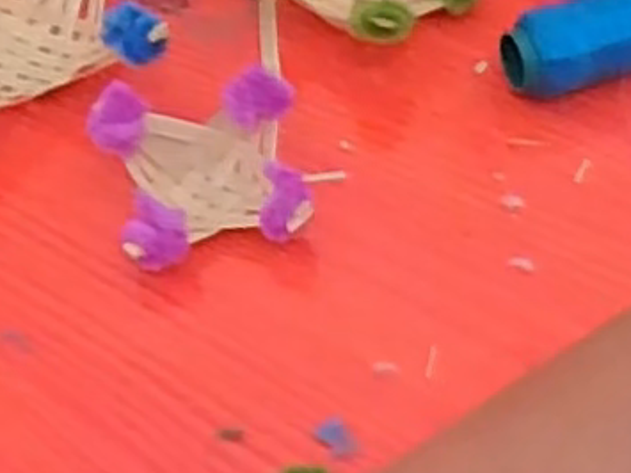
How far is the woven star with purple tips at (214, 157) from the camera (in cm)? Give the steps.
Opposite edges: (88, 135), (292, 95)
Real size ≈ 6.0 cm
Size in pixels = √((292 - 88)² + (135 - 95)²) = 208 px
Focal length ≈ 1120 px
Distance from the camera = focal length × real size / size in pixels = 1120 × 6.0 / 208 = 32.3 cm
